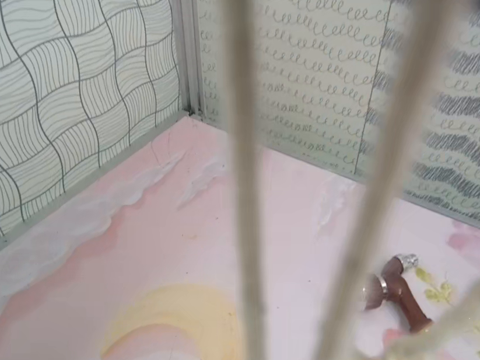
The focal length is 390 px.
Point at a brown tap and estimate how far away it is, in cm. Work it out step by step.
Pixel: (386, 286)
Opposite edges: (365, 303), (412, 292)
Span in the image = sqrt((412 - 365)^2 + (303 - 292)^2) = 48 px
Physical span ≈ 5.5 cm
Depth = focal length * physical span / span in the image = 390 * 5.5 / 48 = 44.7 cm
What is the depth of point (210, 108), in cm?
78.5
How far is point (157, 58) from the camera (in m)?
0.67
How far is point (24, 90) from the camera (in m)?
0.48
